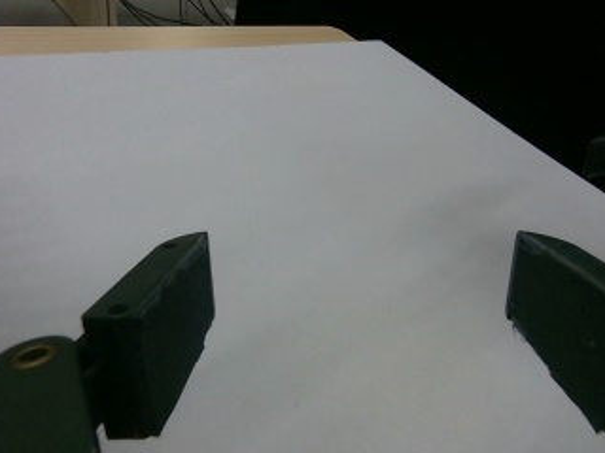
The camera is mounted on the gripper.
Farther one, the point at x=25, y=336 or the point at x=258, y=263?
the point at x=258, y=263

Please determine how far apart the point at x=477, y=301 and the point at x=258, y=263 are. Measure in centimeters. No need to be exact.
16 centimeters

Find the real distance, not the image one, between the point at x=456, y=342 and the point at x=571, y=352. Measure in centimeters. No need to be exact.
20 centimeters

Less than 60 centimeters between the lens and the point at x=456, y=342?
yes

Which lies at the greater depth: the point at x=571, y=352 or the point at x=477, y=301?
the point at x=477, y=301

Checking: how far is the point at x=371, y=191 from my camera right now, in centimeters? No need to be exact.
35 centimeters

Depth to the point at x=142, y=201, please. Measure in centimeters. No need to be exact.
28 centimeters

Tell me the distance between the point at x=371, y=191 and the point at x=25, y=336. Measure in centimeters. No need to be exact.
25 centimeters

